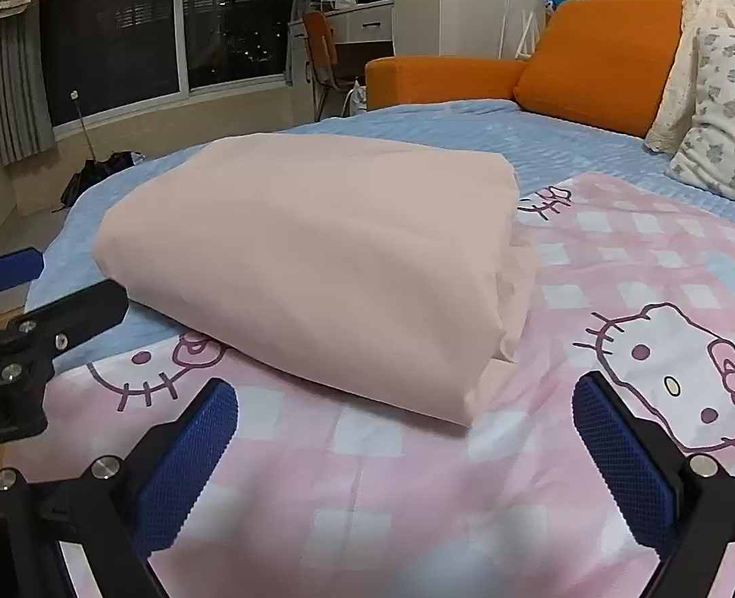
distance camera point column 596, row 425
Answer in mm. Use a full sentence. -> Along the camera's viewing axis, point column 596, row 425 is 96 mm out.
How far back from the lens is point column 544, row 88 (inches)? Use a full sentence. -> From the lens, point column 544, row 88 is about 36.2 in away.
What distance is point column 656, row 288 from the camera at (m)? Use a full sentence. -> The estimated depth of point column 656, row 288 from the camera is 0.305 m.
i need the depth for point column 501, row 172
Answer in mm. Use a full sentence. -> Relative to the camera, point column 501, row 172 sits at a depth of 277 mm.
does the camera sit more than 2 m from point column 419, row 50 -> Nope.
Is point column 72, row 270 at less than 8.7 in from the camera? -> Nope.
